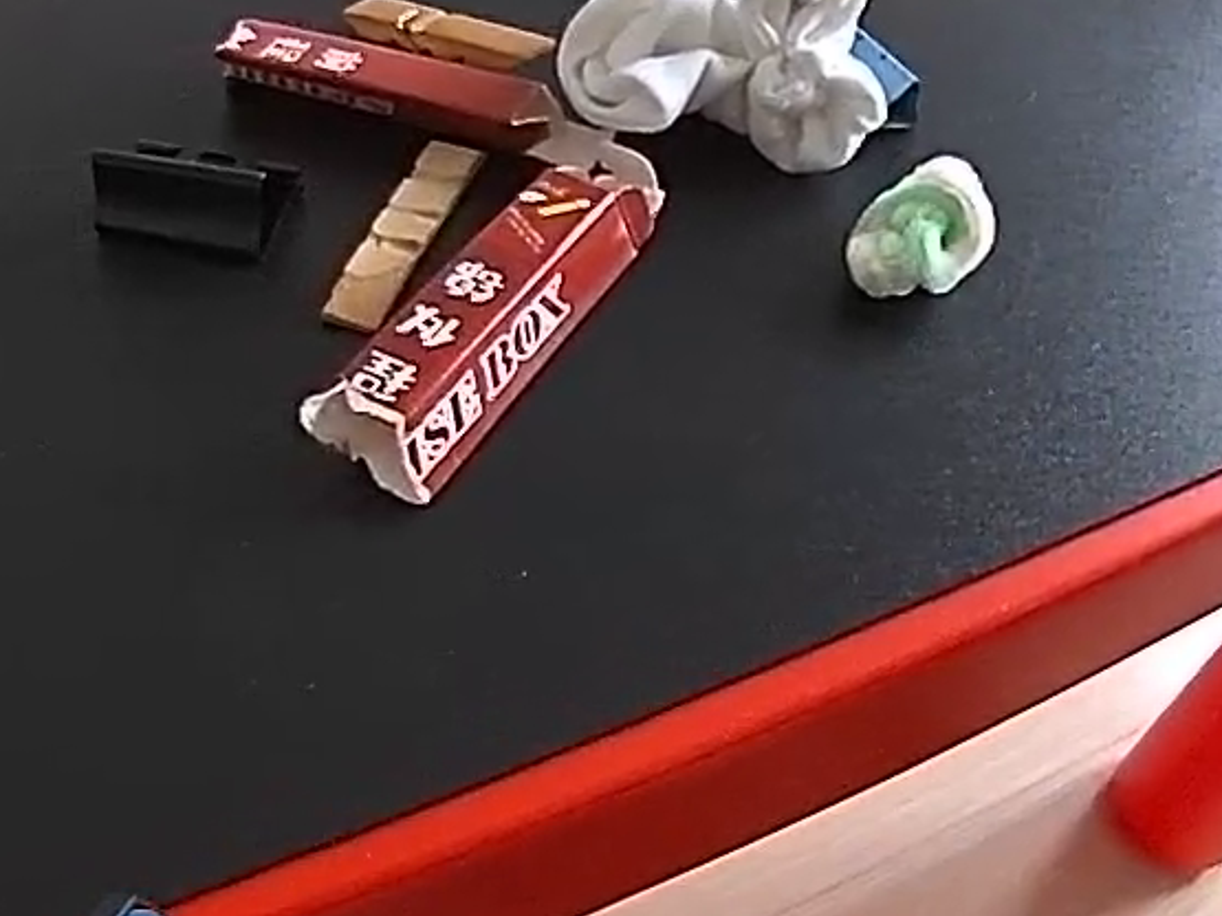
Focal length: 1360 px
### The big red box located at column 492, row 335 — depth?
about 237 millimeters

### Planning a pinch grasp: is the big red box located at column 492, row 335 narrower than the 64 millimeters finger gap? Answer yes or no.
yes

